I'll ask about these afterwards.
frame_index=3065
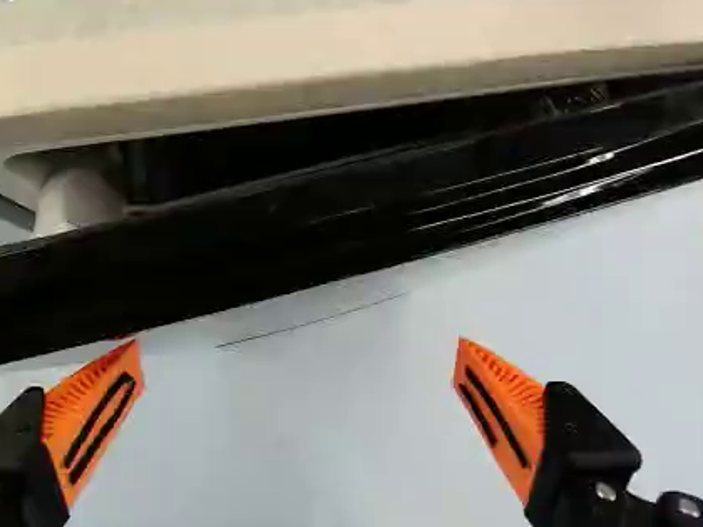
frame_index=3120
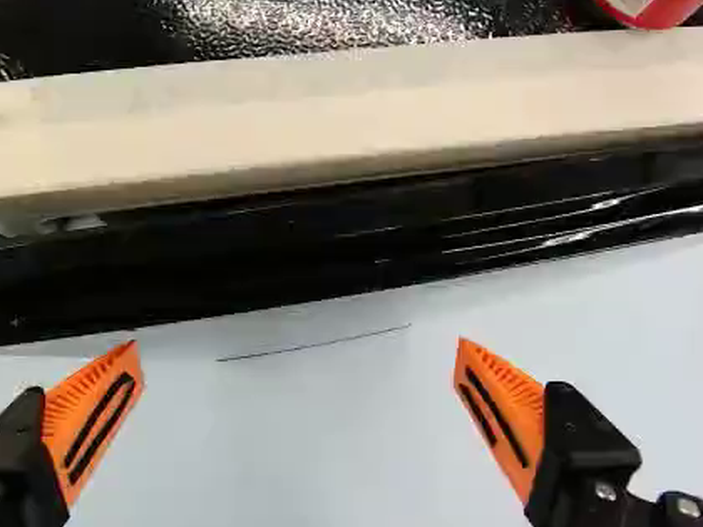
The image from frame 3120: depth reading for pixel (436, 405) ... 92.6 centimeters
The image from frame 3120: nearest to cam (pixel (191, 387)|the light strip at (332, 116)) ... The light strip at (332, 116)
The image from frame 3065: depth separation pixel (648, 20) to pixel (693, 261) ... 95.5 centimeters
